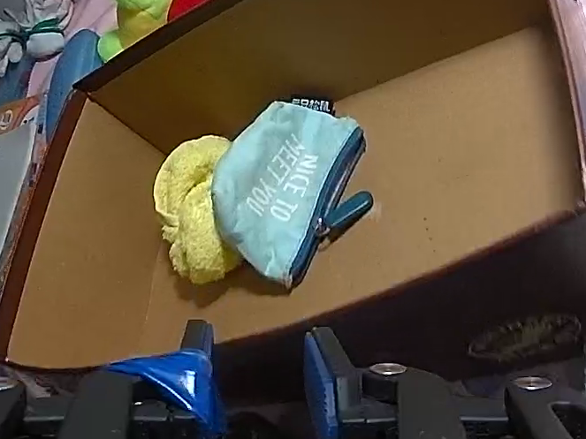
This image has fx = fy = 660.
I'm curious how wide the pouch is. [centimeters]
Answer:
~7.6 cm
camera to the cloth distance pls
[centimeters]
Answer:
~40.1 cm
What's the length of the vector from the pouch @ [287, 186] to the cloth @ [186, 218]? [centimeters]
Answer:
~6.4 cm
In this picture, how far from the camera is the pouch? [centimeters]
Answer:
~39.7 cm
